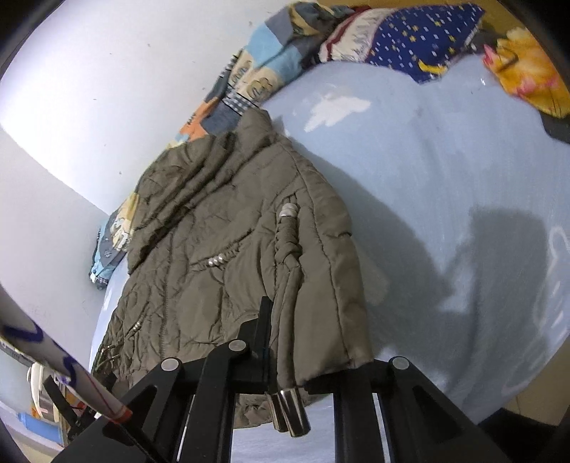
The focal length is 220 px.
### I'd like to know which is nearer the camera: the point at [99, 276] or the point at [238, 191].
the point at [238, 191]

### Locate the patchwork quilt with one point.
[257, 78]

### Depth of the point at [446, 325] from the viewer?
~4.1 in

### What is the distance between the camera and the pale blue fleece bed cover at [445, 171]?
~5.9 in

